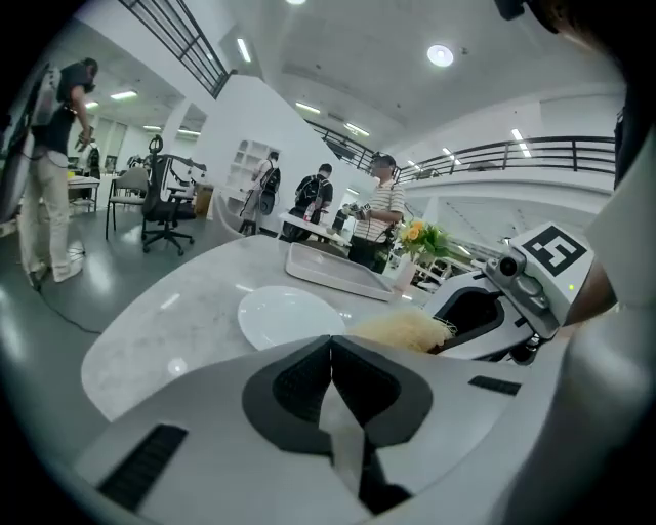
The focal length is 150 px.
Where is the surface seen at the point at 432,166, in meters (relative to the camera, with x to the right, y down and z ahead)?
(3.015, -2.800, 3.667)

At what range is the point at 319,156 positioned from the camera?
10.106ft

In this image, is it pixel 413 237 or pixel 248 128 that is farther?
pixel 248 128

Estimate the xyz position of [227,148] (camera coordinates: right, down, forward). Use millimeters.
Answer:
(-2204, -2433, 2523)

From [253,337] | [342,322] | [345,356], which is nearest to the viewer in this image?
[345,356]

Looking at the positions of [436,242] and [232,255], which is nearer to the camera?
[232,255]

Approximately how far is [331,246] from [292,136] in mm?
3015

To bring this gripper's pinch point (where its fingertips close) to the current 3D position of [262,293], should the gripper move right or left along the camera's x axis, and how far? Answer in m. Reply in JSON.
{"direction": "left", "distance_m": 0.114}

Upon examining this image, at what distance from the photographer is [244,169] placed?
276.9 cm

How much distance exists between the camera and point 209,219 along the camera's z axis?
110.20 inches

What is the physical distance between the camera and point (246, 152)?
264.2cm

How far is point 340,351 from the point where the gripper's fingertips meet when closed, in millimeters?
19

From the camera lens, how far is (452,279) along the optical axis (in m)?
0.143

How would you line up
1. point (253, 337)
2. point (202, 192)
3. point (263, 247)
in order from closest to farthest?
point (253, 337), point (263, 247), point (202, 192)

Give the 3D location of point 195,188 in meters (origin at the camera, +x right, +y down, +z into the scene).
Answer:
(-2.644, -1.441, 2.310)

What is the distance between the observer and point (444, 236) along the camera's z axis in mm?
522

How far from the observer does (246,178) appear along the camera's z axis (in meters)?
2.837

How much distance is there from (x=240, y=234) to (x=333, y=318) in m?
0.849

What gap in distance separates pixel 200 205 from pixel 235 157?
49.37 inches

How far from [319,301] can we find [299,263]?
0.180 m

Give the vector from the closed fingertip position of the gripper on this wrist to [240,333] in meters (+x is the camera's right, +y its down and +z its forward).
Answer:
(-0.111, 0.031, 0.046)

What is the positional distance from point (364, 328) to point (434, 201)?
3987 mm

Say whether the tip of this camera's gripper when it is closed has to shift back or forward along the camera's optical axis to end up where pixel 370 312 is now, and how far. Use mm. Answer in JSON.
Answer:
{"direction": "forward", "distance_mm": 233}

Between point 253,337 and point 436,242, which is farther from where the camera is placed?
point 436,242

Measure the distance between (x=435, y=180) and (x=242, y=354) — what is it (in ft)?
14.019

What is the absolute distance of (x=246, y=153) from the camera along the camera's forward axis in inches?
104.18

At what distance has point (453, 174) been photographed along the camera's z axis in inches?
98.93
